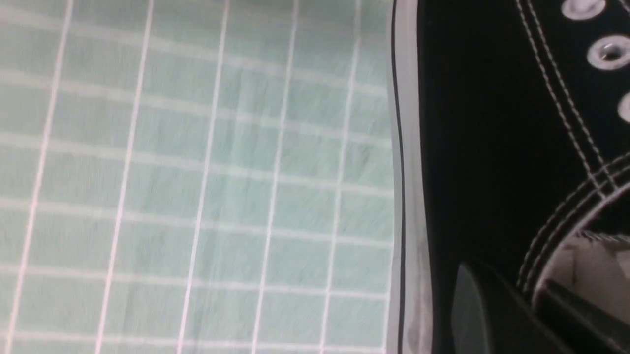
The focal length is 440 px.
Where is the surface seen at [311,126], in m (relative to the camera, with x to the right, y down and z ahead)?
(-0.004, -0.041, 0.324)

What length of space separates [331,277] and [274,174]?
0.085 m

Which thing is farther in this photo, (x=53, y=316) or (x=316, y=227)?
(x=316, y=227)

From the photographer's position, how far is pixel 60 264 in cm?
26.9

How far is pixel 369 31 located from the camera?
0.346 meters

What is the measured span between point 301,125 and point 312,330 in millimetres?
146

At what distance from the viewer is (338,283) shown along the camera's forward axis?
322mm

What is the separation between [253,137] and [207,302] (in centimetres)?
11.5

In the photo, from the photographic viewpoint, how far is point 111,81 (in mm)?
286

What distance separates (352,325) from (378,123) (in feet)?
0.499

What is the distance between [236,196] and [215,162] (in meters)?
0.027

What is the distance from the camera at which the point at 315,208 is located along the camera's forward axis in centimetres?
32.0

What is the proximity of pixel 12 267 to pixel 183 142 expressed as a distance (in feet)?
0.405

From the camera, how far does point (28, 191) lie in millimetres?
267

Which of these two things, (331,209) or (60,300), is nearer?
(60,300)

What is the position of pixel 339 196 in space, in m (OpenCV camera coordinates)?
(0.016, 0.011, 0.327)

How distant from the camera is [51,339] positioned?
265 mm

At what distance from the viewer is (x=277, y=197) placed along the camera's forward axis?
313mm

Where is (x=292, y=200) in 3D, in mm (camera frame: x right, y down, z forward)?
(-18, 13, 316)

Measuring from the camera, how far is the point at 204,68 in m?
0.304
